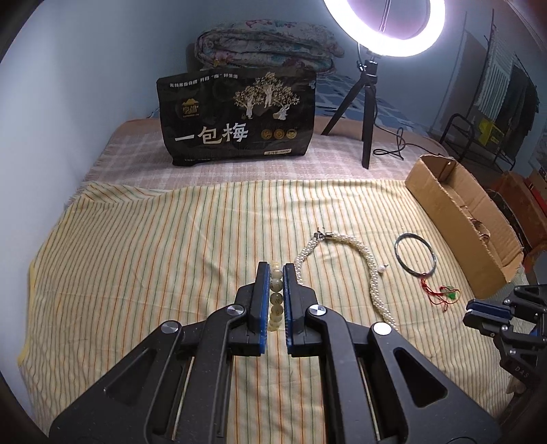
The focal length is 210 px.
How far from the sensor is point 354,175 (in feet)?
1.09

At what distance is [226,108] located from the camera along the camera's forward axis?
272 millimetres

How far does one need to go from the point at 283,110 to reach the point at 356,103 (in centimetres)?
59.1

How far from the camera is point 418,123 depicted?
5.256 feet

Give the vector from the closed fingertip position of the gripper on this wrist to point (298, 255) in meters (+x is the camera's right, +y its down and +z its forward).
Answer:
(0.026, 0.007, 0.089)

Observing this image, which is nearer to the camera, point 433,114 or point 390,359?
point 390,359

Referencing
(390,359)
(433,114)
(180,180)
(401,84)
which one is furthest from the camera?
(433,114)

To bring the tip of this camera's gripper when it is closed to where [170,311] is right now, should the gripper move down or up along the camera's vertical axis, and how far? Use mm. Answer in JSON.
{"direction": "down", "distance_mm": 55}

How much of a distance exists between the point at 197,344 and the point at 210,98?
0.963ft

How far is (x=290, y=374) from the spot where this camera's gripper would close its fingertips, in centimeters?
10.1

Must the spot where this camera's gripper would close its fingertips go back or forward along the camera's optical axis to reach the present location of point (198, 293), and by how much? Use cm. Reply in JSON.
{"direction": "forward", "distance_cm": 5.1}

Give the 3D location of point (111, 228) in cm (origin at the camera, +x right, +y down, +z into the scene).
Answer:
(-20.8, 1.6, 21.2)

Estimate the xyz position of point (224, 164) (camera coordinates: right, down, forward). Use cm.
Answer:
(-7.8, -8.1, 31.9)

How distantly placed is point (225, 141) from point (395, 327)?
32.8 cm

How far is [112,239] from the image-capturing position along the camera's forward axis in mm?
202

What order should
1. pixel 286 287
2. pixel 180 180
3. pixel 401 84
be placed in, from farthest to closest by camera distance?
pixel 401 84
pixel 180 180
pixel 286 287

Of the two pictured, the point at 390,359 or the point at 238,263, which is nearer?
the point at 390,359

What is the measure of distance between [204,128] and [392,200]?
1.007 feet

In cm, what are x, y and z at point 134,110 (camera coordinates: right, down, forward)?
(-38.4, -29.2, 43.3)

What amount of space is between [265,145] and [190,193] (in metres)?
0.14

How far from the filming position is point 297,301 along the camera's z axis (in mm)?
85

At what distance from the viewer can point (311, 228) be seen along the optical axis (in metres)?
0.25

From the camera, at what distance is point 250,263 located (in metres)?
0.21

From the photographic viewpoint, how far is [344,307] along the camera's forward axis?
0.613 ft

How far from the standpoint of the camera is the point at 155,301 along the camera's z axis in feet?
0.55

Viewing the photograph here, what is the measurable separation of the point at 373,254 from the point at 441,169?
0.29m

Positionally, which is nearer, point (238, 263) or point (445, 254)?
point (238, 263)
